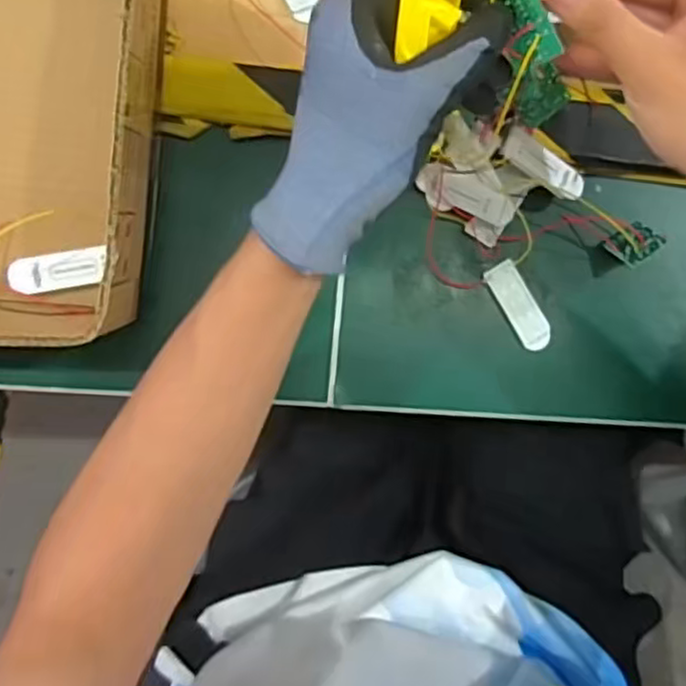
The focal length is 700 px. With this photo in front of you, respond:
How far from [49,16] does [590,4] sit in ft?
0.959

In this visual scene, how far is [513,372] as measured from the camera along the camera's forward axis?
430 millimetres

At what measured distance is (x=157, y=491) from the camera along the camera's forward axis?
353 mm

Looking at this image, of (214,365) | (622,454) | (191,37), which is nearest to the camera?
(214,365)

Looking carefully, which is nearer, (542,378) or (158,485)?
(158,485)

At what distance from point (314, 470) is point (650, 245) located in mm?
296

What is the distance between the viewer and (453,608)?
486 mm

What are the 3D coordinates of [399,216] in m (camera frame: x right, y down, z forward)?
(0.038, -0.080, 0.432)

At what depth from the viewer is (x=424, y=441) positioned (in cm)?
53.4

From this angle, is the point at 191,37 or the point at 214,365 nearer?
the point at 214,365

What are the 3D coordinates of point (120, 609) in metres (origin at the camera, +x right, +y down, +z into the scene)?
(-0.097, 0.121, 0.363)

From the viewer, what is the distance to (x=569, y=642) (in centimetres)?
49.9

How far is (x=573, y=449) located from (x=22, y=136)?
409 millimetres

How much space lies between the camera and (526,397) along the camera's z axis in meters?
0.428

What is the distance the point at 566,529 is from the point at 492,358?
17.0 cm

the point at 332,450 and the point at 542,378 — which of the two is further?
the point at 332,450

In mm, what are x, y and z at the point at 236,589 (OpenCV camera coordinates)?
(-68, 170, 535)

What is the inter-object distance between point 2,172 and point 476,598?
0.393 metres

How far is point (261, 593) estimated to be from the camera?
525mm

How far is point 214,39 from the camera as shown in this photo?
42.0 cm

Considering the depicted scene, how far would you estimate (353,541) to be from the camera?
0.529 metres

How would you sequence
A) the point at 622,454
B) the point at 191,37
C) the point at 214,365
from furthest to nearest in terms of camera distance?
the point at 622,454 → the point at 191,37 → the point at 214,365

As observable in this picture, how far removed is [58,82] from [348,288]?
19.7cm
